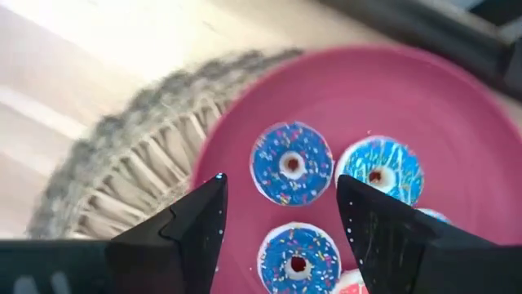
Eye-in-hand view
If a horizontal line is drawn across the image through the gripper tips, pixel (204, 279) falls below it.
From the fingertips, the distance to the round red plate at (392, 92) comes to 0.10 m.
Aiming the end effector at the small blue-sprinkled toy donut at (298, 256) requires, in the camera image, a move down.
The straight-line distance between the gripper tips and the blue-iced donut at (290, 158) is 0.05 m.
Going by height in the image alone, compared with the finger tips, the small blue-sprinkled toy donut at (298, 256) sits lower.
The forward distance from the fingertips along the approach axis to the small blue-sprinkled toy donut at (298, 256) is 0.03 m.
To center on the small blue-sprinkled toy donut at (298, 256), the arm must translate right.
